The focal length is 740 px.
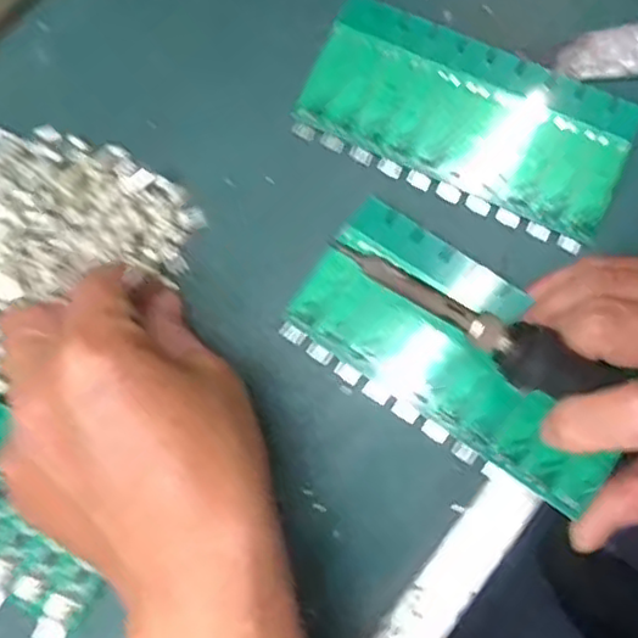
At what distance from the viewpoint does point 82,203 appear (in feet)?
1.078

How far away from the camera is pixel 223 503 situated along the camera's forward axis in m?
0.245

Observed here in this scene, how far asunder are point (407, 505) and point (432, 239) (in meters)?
0.107

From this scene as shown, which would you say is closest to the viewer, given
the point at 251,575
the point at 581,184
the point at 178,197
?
the point at 251,575

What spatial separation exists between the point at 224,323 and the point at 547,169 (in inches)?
5.95

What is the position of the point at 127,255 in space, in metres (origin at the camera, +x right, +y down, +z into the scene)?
(-0.080, -0.028, 0.326)

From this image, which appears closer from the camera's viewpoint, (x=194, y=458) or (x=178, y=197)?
(x=194, y=458)

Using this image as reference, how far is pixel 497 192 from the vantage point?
30.6cm

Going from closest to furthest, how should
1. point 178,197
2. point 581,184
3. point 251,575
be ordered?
point 251,575, point 581,184, point 178,197

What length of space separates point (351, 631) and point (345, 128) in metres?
0.203

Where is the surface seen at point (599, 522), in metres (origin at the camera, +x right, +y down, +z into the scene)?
(0.105, 0.075, 0.277)

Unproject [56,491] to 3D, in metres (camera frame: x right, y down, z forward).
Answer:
(-0.080, 0.052, 0.253)

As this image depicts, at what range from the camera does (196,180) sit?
0.330 metres

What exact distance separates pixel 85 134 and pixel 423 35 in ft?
0.512

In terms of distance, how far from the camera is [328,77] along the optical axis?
0.322 meters

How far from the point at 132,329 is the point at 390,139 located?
133 mm

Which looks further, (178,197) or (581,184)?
(178,197)

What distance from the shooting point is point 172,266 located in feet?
1.069

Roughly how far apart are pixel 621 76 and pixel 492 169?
7.3 cm

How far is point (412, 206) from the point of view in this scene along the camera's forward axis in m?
0.317

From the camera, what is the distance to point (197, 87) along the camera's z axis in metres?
0.335

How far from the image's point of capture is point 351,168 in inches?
12.67

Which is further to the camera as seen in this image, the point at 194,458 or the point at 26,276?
the point at 26,276
